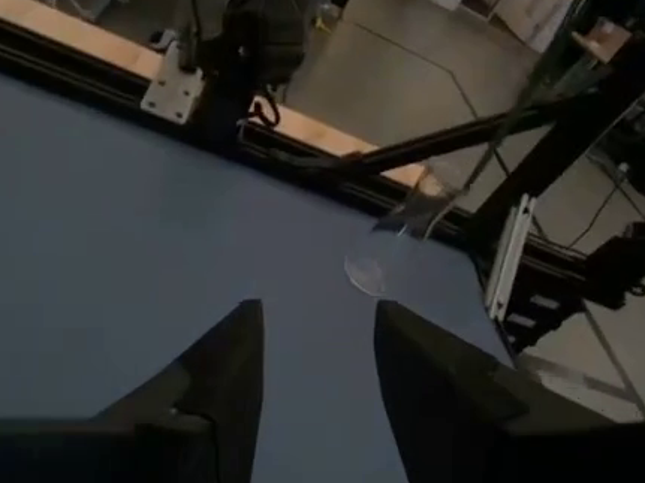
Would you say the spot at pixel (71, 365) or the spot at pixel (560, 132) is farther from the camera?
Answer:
The spot at pixel (560, 132).
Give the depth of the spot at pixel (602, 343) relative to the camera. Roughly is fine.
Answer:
About 2514 mm.
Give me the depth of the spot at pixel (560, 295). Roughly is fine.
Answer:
About 714 mm.
